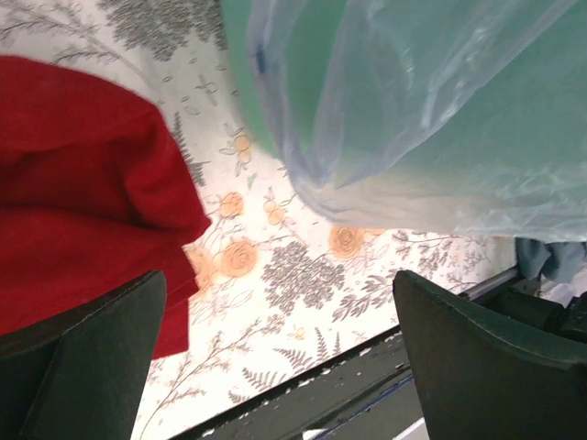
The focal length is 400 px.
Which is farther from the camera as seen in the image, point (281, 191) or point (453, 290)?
point (453, 290)

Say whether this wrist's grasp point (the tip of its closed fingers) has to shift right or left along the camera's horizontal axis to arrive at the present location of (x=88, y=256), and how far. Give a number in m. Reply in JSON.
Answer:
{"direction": "left", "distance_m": 0.098}

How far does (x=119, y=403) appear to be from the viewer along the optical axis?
105 millimetres

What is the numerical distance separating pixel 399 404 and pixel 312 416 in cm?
12.2

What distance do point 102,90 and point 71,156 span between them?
0.04m

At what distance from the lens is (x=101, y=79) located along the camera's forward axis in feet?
0.61

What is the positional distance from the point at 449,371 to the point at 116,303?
89mm

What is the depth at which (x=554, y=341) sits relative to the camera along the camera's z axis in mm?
80

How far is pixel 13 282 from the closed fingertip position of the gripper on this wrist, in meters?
0.13

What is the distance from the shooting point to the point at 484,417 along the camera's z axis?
83 mm

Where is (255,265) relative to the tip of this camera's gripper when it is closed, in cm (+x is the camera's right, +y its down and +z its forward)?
(-2.4, 1.4, 14.5)

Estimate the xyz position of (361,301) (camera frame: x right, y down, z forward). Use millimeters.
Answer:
(63, 75, 367)

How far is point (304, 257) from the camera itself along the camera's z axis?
1.052ft

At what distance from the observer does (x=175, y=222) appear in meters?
0.23

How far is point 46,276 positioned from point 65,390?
131mm

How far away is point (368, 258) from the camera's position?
36.5cm

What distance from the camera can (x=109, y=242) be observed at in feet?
0.66

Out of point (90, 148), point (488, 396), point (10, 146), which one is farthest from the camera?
point (90, 148)

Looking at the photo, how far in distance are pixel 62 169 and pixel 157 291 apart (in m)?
0.11

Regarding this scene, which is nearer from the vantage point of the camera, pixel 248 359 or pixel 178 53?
pixel 178 53

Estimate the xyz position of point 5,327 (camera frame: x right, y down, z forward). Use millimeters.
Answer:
(-143, 53, 190)

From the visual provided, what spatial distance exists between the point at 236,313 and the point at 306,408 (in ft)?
0.40

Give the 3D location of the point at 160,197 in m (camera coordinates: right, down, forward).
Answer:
(-0.077, -0.013, 0.228)

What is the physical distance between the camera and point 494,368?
7.9 cm

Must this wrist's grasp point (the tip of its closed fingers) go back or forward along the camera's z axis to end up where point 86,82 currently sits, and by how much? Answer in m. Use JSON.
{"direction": "forward", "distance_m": 0.031}

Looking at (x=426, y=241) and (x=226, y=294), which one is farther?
(x=426, y=241)

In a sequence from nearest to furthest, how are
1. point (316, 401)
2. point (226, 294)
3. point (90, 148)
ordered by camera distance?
point (90, 148) → point (226, 294) → point (316, 401)
